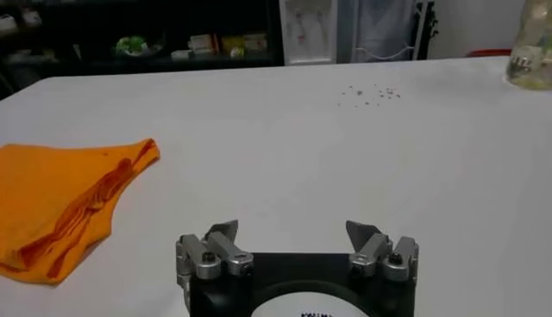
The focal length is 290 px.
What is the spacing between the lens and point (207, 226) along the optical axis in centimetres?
32.4

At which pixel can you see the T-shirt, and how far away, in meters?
(60,202), 0.374 meters

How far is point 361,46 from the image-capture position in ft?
5.960

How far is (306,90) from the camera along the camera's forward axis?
570 millimetres

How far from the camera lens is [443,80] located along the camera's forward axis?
545 mm

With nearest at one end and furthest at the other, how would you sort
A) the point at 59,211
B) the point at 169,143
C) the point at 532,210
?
the point at 532,210
the point at 59,211
the point at 169,143

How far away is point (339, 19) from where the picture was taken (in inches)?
68.71

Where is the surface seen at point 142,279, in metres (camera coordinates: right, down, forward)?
(-0.135, 0.117, 0.280)

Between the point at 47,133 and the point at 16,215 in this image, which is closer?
the point at 16,215

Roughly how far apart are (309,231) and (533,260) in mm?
203

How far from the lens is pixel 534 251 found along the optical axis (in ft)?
0.856

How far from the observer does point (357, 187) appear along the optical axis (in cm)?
34.8

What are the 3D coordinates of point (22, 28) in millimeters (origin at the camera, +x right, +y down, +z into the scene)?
(-1462, -757, 1622)

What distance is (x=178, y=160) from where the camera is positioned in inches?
16.89

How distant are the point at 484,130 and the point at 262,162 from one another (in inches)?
12.77

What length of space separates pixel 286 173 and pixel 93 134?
0.382 m

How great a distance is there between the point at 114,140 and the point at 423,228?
1.615ft

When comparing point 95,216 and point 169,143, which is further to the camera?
point 169,143
